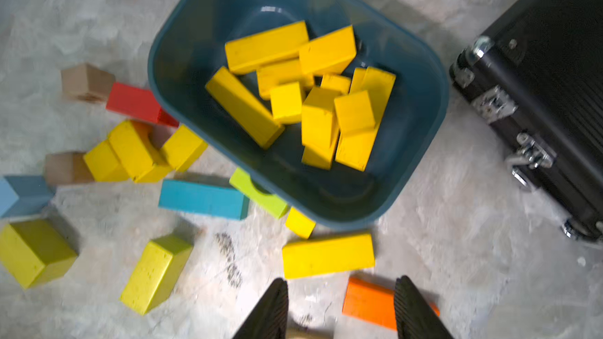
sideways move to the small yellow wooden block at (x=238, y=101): 10.1 cm to the left.
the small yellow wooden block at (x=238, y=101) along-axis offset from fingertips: 18.0 cm.
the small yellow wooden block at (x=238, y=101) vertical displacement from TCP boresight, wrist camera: 2.7 cm up.
